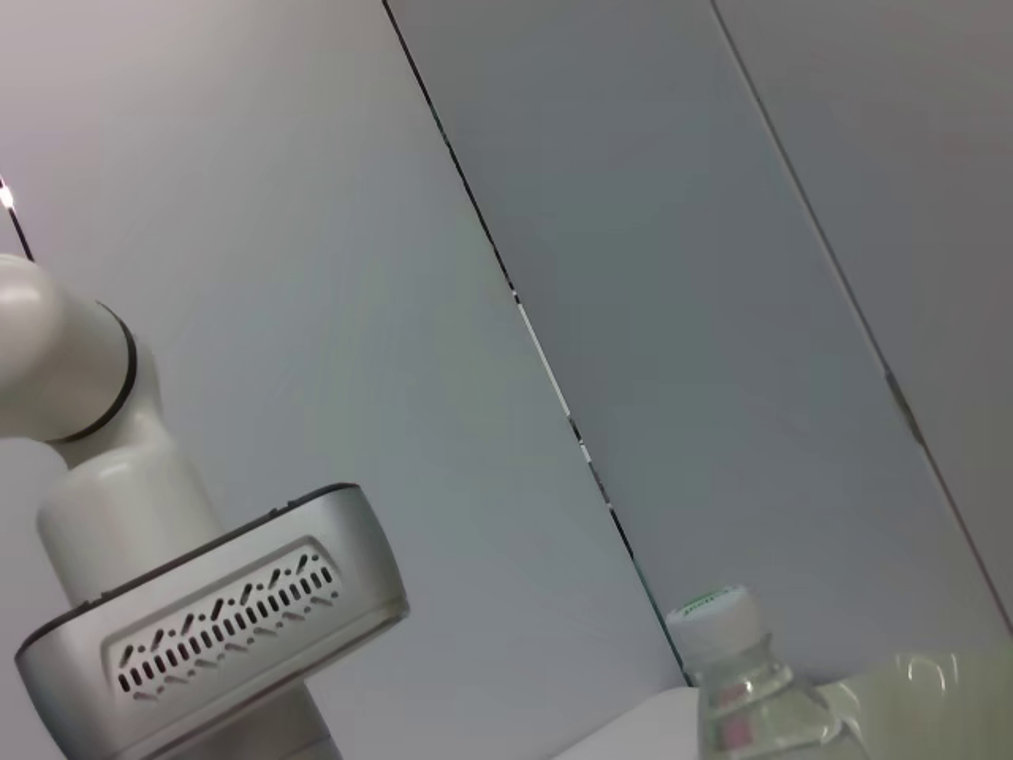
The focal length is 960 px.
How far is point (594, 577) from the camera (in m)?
0.923
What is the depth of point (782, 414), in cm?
68.5
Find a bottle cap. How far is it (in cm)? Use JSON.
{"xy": [719, 624], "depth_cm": 32.7}
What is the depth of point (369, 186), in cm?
92.1
